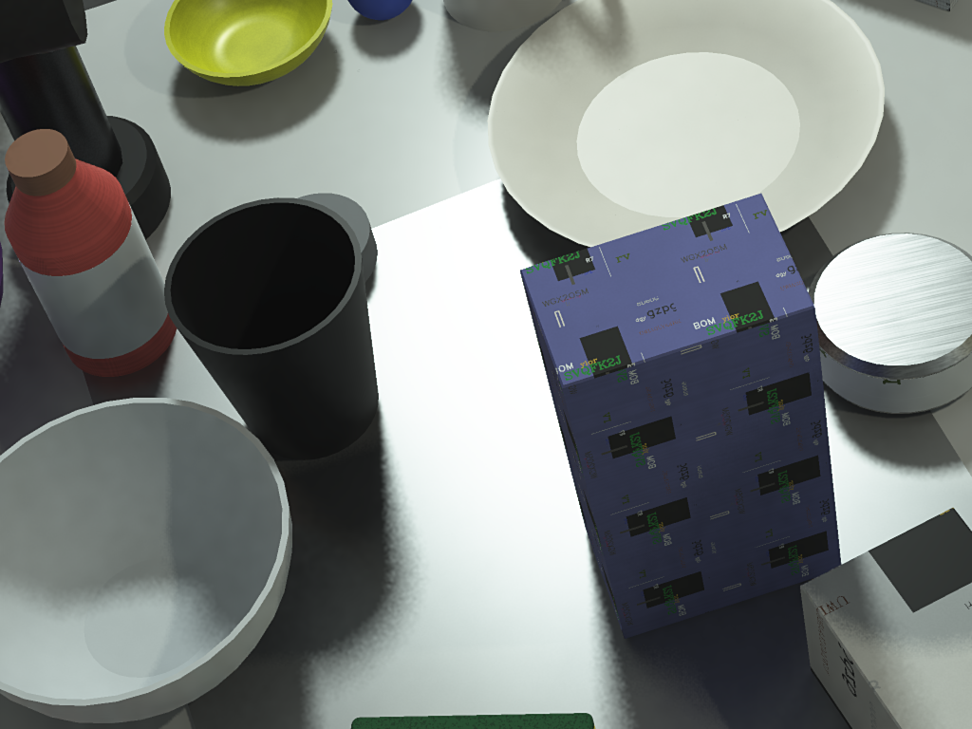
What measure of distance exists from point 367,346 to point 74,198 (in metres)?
0.153

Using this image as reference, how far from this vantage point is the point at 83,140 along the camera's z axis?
1.162 m

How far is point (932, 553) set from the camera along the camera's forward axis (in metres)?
0.932

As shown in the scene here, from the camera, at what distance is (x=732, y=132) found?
1.178 metres

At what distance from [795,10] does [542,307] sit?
37.3 cm

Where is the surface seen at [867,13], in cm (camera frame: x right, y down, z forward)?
(20.0, -18.4, 122.0)

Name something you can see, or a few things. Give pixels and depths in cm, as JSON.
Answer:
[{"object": "bowl", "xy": [136, 558], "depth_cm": 108.0}, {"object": "can", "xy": [896, 323], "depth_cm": 104.8}]

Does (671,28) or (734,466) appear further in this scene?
(671,28)

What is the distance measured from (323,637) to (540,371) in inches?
6.69

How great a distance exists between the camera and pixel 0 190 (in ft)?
4.112

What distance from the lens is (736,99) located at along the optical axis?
46.91 inches

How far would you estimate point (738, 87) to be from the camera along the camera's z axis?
1.196m

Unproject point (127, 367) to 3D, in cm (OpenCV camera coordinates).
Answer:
(-17.8, 0.2, 115.2)

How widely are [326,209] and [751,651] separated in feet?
0.909

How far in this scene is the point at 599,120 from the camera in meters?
1.199

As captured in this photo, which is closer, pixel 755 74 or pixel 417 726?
pixel 417 726

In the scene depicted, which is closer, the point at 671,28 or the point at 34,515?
the point at 34,515

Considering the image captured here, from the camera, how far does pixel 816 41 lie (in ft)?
3.905
